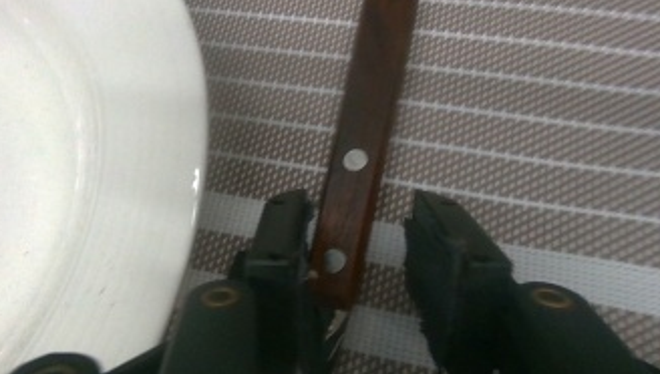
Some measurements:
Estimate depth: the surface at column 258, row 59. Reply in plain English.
The distance from the camera to the surface at column 258, row 59 comes out to 141 millimetres.
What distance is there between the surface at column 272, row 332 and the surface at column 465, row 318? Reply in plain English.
Taking depth into account, the surface at column 272, row 332 and the surface at column 465, row 318 are 33 millimetres apart.
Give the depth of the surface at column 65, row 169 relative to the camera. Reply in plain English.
Looking through the camera, the surface at column 65, row 169 is about 118 millimetres away.
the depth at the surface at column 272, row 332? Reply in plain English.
From the lens, the surface at column 272, row 332 is about 75 millimetres away.
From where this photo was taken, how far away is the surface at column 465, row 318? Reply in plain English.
The camera is separated from the surface at column 465, row 318 by 73 millimetres.
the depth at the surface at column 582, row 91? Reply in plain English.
The photo places the surface at column 582, row 91 at a depth of 126 millimetres.
